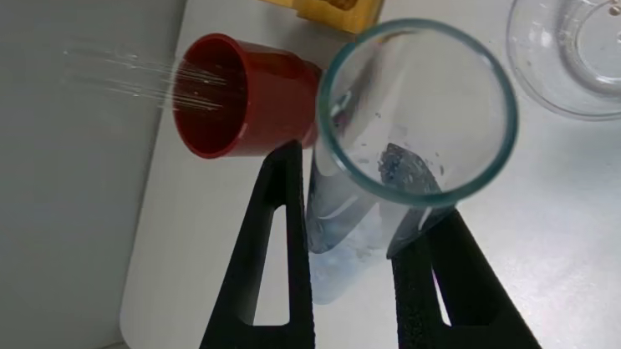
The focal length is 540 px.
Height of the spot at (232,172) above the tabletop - 0.000 m.
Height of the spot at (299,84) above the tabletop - 0.040 m.
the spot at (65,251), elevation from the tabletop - 0.077 m.
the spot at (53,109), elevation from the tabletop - 0.110 m.
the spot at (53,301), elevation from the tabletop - 0.082 m.
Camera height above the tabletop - 0.320 m.
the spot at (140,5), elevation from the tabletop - 0.045 m.
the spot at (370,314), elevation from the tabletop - 0.000 m.
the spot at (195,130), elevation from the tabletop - 0.083 m.
